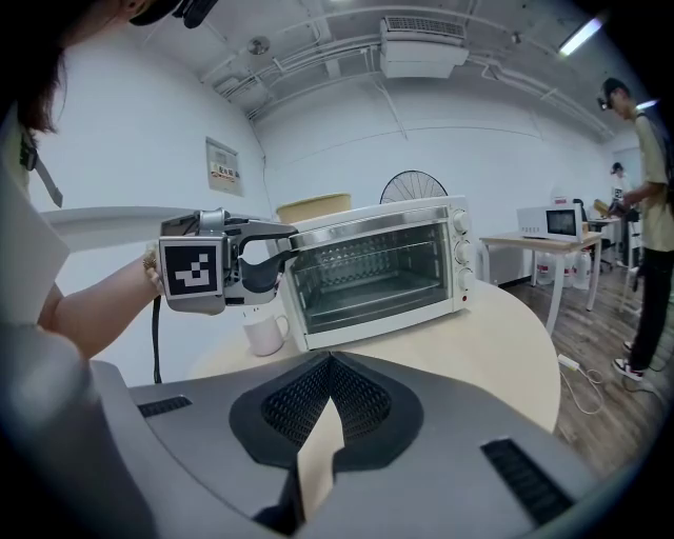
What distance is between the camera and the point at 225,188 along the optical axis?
45.19 inches

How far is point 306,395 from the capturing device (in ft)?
0.255

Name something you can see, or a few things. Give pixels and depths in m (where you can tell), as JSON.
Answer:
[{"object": "white mug", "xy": [265, 335], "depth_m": 0.340}, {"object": "microwave", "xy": [553, 223]}, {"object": "fan", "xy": [412, 187], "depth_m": 1.133}, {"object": "standing person", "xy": [652, 210]}]

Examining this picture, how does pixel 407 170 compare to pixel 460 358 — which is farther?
pixel 407 170

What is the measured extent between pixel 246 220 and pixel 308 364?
19.6cm

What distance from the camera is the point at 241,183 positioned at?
1351 millimetres

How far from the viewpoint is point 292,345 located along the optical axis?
37.3 centimetres

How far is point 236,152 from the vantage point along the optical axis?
1274 millimetres

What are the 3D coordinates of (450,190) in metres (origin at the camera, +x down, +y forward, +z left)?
(-0.918, 1.465, -1.311)

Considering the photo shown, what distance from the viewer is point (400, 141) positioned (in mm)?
1455

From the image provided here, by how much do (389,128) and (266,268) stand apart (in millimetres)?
2191

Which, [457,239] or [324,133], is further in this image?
[324,133]

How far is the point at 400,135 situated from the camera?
1437 millimetres

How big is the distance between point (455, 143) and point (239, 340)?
2.643 m

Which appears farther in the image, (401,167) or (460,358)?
(401,167)

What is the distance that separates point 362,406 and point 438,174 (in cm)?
215.4

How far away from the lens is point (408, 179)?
3.632 ft

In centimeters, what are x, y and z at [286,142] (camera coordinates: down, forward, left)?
(-161.1, 163.7, 60.8)
